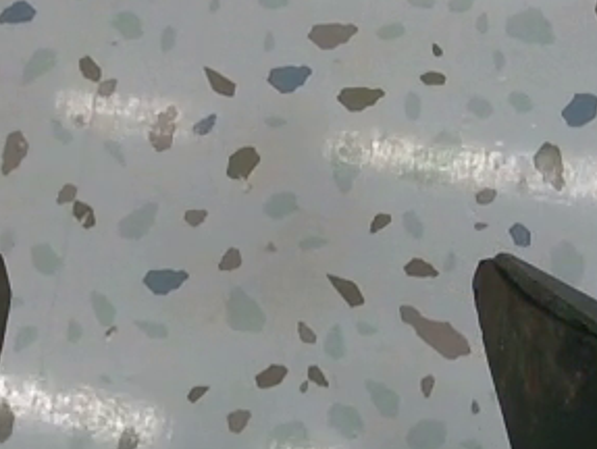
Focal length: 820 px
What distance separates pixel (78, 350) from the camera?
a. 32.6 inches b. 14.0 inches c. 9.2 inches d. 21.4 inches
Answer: b
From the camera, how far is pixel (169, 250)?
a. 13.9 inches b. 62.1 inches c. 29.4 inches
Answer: a
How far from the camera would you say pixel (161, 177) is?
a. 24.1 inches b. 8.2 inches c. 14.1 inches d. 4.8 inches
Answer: c
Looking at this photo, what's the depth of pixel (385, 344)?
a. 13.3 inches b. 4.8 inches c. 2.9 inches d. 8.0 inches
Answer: a
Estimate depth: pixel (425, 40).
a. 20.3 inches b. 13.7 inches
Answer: b
